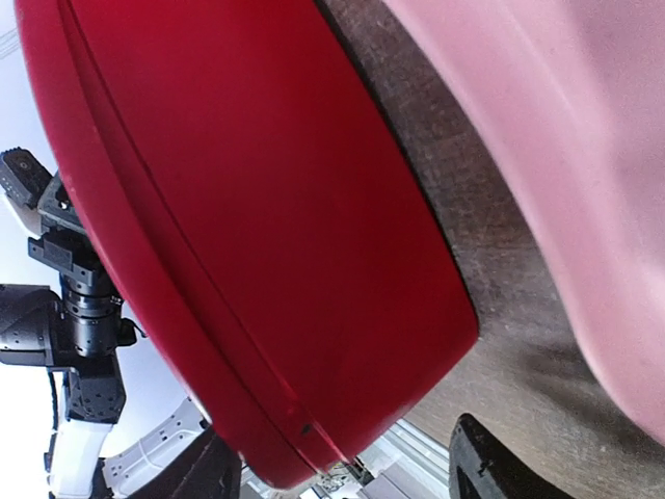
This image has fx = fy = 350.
Please tell me the depth of the spot at column 331, row 399 as seen from the camera.
Answer: I'd say 7.7 centimeters.
Please tell me the depth of the spot at column 190, row 290 as seen from the camera.
Answer: I'd say 6.4 centimeters.
Please tell me the depth of the spot at column 112, row 385 as seen from the camera.
Answer: I'd say 26.2 centimeters.
Please tell me the depth of the spot at column 437, row 139 as seen from the camera.
Answer: I'd say 7.2 centimeters.
Please tell me the depth of the spot at column 602, row 41 as seen from the camera.
Answer: I'd say 3.1 centimeters.
Please tell me the depth of the spot at column 471, row 438 as seen from the camera.
Answer: I'd say 7.6 centimeters.
